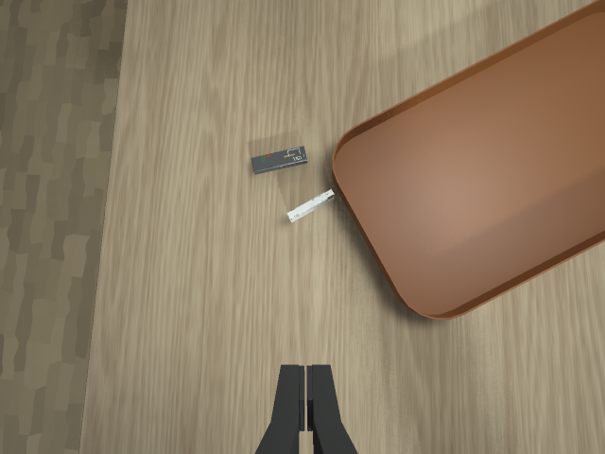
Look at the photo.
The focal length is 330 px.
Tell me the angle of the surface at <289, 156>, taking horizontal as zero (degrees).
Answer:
0
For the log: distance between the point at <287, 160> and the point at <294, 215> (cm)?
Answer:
6.2
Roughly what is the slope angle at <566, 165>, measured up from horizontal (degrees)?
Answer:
0
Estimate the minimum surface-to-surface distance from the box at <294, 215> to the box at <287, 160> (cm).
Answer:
4.1
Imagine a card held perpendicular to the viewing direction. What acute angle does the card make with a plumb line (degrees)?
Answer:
81
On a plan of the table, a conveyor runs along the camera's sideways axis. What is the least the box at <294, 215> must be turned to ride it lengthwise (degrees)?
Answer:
29
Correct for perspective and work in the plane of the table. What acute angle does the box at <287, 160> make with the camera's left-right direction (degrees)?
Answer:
12
